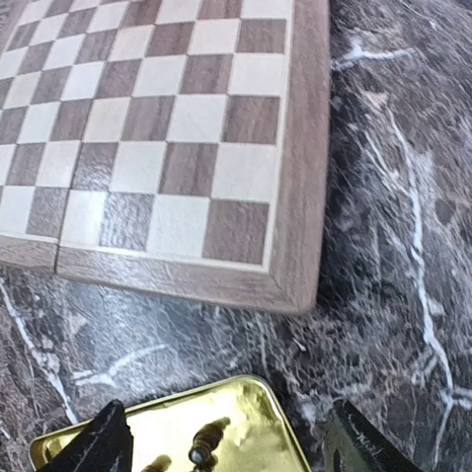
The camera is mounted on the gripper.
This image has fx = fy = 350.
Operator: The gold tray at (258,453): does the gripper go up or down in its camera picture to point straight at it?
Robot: down
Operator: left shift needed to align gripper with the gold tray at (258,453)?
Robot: no
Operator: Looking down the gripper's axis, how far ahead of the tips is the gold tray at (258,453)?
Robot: 4.5 centimetres
